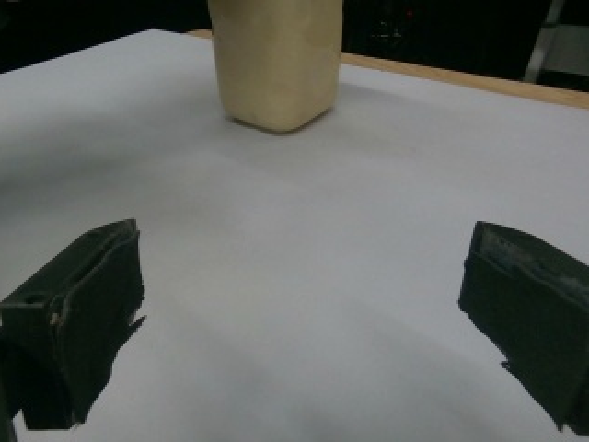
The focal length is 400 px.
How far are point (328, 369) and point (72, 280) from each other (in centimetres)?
12.3

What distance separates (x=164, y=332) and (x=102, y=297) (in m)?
0.11

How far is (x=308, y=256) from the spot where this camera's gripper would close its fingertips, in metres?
0.10

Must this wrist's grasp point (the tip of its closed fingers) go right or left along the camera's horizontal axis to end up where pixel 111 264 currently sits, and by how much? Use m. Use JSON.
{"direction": "left", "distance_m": 0.035}

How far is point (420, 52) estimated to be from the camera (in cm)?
179.9

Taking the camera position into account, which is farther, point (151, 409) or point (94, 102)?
point (94, 102)

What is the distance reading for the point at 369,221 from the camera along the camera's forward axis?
238 millimetres

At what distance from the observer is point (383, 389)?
0.518 ft

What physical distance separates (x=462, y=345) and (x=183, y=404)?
117 mm

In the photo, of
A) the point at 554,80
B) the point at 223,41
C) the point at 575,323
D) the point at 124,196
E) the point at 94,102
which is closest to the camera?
the point at 575,323

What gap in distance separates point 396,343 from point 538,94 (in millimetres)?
370

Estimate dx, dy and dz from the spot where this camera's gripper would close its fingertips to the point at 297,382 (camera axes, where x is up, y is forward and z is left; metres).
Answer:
(-0.058, 0.047, -0.002)

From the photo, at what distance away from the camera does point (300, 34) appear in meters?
0.28

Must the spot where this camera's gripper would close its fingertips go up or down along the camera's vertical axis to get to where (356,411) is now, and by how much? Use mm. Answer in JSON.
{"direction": "down", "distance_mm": 65}

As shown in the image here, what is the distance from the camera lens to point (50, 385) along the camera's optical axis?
0.06 meters

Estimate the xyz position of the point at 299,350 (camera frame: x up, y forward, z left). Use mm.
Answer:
(-55, 171, -2)

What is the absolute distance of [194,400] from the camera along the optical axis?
0.15 meters

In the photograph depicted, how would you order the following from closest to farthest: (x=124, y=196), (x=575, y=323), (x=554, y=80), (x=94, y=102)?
(x=575, y=323)
(x=124, y=196)
(x=94, y=102)
(x=554, y=80)

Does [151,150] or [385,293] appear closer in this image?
[385,293]

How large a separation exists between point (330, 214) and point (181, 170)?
11.6cm

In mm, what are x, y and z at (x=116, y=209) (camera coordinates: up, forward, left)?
(8, 251, 115)

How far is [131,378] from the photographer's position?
0.524ft

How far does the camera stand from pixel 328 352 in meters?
0.17

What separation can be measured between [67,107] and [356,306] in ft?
1.17

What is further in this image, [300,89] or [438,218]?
[300,89]

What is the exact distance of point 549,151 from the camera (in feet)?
0.97

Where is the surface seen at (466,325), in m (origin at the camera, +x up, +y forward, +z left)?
(-0.046, 0.182, -0.075)
